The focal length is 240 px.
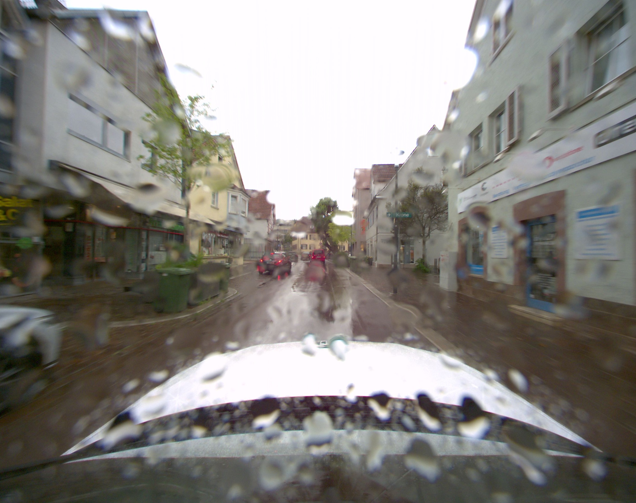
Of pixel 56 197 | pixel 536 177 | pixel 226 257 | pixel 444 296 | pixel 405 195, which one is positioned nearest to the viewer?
pixel 536 177

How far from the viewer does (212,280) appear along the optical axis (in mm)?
7591

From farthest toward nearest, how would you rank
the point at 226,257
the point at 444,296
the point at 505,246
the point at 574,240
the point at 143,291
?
the point at 226,257 → the point at 444,296 → the point at 143,291 → the point at 505,246 → the point at 574,240

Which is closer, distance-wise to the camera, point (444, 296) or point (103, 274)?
point (444, 296)

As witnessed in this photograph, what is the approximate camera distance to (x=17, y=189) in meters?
6.71

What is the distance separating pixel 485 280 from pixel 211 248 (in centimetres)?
1591

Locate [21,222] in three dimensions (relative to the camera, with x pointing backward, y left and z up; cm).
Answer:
(-686, 827, 79)

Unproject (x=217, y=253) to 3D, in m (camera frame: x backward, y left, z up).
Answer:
(-17.65, 7.34, -0.14)

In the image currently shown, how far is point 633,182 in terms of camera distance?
3445mm

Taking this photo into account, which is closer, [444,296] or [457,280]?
[444,296]

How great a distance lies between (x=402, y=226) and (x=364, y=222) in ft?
69.3

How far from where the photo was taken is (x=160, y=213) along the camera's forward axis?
8162 millimetres

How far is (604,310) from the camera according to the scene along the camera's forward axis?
3.83 metres

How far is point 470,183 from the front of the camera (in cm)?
804

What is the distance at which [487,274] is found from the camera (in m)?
6.98

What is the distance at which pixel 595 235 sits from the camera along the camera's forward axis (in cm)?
398

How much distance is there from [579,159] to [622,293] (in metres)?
2.38

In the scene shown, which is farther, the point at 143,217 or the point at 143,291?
the point at 143,217

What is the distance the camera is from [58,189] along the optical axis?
721cm

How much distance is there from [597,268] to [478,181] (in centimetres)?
436

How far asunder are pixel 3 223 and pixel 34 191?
155 cm

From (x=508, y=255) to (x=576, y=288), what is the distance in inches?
74.7

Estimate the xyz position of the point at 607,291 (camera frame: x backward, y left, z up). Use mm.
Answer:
(-3803, -4712, -638)
